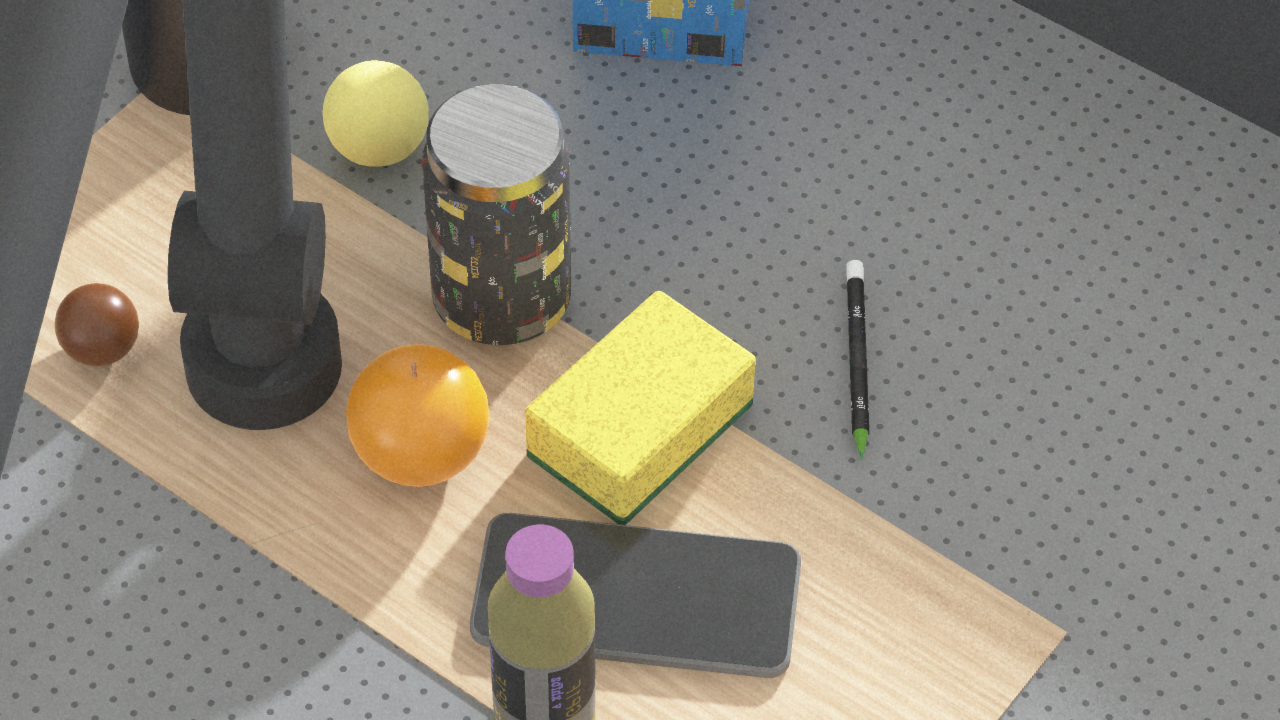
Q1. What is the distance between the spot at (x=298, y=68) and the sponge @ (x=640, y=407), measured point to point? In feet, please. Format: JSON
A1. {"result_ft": 1.1}

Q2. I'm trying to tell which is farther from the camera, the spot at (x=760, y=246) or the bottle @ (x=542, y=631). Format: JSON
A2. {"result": "spot at (x=760, y=246)"}

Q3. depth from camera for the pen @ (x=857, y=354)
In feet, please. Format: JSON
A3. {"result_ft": 5.3}

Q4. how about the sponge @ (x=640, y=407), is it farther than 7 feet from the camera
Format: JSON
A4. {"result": false}

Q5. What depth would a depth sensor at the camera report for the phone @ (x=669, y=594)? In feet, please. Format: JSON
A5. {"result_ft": 5.0}

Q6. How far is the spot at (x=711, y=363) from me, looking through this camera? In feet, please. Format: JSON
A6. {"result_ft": 5.1}

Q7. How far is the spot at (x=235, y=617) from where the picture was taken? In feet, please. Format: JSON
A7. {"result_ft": 5.0}

